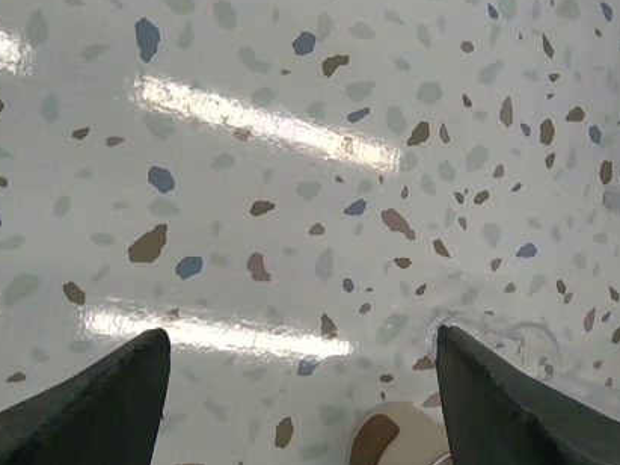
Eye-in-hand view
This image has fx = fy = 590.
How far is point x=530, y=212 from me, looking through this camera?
42.8 centimetres.

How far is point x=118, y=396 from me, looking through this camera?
11.2 centimetres.

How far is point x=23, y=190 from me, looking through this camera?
30.0 centimetres.

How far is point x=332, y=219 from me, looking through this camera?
36.7 centimetres.

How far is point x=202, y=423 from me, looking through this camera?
35.2 centimetres.

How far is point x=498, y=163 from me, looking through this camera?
41.1 centimetres.

